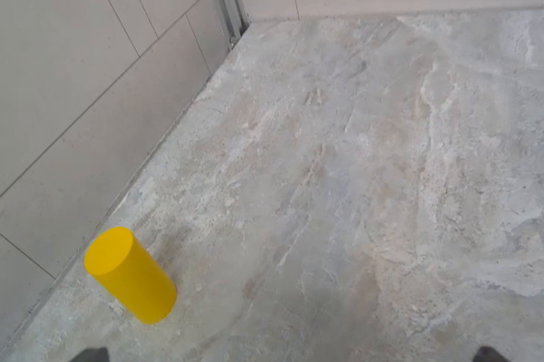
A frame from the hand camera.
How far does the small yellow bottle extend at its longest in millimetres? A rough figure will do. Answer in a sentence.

The true length of the small yellow bottle, not its pixel size, is 63 mm.

